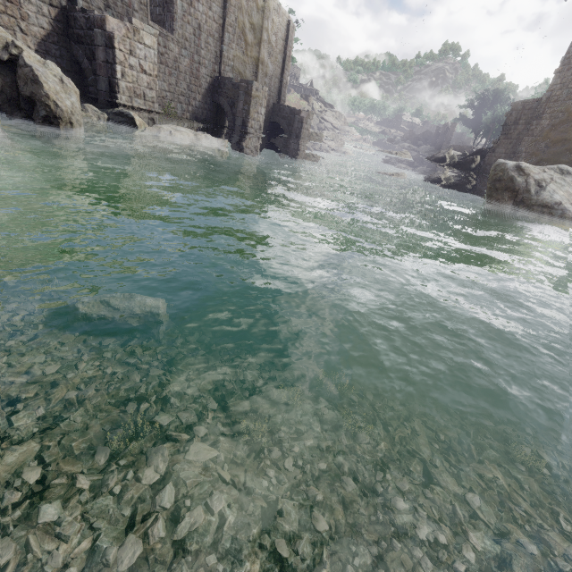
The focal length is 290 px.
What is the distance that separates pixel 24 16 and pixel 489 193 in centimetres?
1904

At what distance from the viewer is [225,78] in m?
19.7

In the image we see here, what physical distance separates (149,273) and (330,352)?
10.6ft

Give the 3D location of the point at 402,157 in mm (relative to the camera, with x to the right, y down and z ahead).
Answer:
(13534, -14883, 33188)

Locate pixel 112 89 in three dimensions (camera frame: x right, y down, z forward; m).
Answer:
(-7.25, -8.18, 11.92)

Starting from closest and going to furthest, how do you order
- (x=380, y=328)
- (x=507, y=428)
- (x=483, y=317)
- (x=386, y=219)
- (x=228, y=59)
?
(x=507, y=428) < (x=380, y=328) < (x=483, y=317) < (x=386, y=219) < (x=228, y=59)

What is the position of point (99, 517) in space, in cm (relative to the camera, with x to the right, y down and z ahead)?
(-133, 165, 204)

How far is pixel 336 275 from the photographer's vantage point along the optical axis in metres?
6.81

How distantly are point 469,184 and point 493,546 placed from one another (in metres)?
29.1

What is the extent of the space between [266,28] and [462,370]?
2887cm

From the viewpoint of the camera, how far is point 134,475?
232cm

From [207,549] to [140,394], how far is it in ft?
4.96

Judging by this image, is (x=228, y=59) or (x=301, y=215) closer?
(x=301, y=215)

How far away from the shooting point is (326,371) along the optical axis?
12.8ft

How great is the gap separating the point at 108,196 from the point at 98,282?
12.0ft

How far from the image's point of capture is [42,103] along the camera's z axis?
24.4 feet

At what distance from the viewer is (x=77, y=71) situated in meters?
12.8

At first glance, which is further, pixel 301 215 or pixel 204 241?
pixel 301 215

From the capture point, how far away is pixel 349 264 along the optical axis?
24.9ft

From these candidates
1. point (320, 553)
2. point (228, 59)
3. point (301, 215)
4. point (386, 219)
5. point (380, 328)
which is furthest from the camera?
point (228, 59)

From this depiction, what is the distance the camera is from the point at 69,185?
666 centimetres

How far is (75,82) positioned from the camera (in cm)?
1284

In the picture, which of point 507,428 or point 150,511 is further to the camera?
point 507,428
